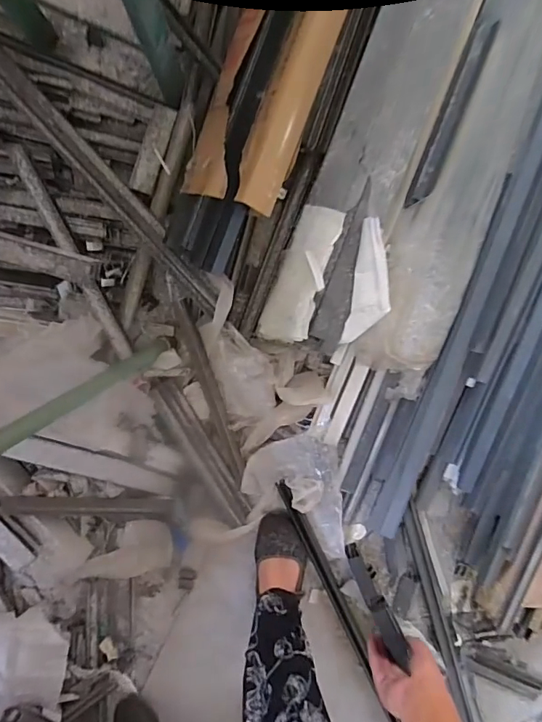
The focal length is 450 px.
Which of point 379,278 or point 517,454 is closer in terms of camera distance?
point 379,278

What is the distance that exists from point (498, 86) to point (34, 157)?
0.74 meters

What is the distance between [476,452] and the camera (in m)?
0.81

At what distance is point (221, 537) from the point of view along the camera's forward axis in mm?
893

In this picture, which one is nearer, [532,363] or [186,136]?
[186,136]

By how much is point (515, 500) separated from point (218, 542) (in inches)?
22.11

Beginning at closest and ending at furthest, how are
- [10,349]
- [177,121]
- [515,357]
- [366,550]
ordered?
[10,349], [177,121], [515,357], [366,550]

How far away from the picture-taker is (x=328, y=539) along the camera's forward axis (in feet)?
2.86

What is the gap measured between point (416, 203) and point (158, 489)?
70.1cm

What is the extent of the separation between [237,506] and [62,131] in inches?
27.60

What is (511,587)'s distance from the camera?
32.50 inches

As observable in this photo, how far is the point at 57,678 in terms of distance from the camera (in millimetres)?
839

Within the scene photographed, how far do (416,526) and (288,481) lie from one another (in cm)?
26.4

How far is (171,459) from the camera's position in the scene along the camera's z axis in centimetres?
84.0

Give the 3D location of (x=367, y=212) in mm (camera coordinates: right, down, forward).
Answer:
(153, -235, 712)

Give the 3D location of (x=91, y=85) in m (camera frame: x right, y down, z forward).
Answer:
(-0.291, -0.446, 0.728)

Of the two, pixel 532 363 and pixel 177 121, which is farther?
pixel 532 363

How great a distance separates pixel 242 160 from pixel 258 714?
809mm

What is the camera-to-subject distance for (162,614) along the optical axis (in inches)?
35.71

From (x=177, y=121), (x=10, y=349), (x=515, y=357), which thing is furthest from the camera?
(x=515, y=357)

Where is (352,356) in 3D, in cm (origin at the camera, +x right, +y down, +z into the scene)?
(14.5, -0.8, 80.4)

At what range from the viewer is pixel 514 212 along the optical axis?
0.73 m

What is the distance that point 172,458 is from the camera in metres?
0.84
